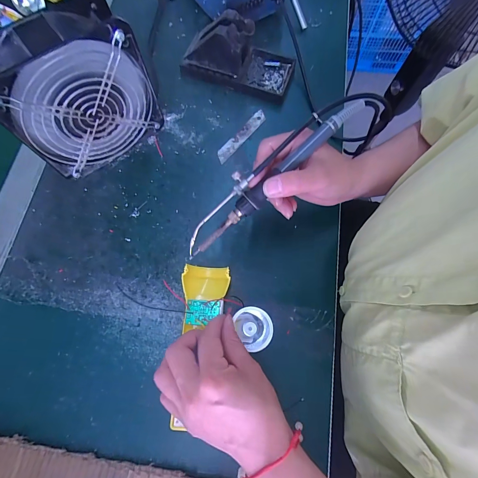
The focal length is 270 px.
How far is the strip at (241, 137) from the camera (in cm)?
38.6
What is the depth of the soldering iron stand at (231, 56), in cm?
38.9
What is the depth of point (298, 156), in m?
0.242
